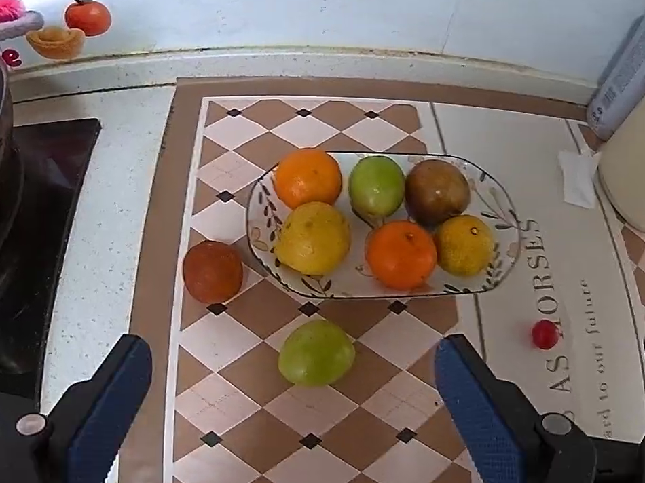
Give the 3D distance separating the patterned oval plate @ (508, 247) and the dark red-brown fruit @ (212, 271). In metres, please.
0.289 m
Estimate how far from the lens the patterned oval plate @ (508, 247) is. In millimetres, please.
382 mm
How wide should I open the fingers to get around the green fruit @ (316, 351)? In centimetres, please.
6.0 cm
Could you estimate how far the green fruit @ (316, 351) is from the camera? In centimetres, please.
30.9 cm
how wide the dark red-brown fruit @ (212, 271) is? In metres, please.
0.053 m
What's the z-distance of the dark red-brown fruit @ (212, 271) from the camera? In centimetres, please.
33.9 cm
